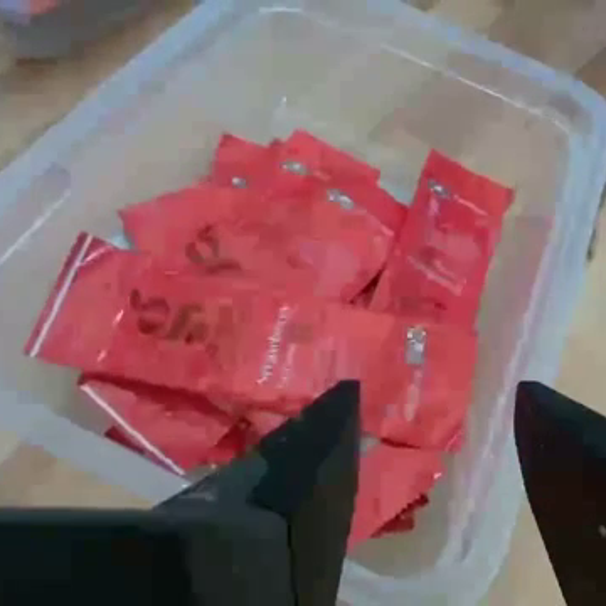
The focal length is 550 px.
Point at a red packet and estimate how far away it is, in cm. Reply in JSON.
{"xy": [431, 283], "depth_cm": 25.9}
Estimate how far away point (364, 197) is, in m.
0.270
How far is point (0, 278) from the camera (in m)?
0.231
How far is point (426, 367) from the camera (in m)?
0.213
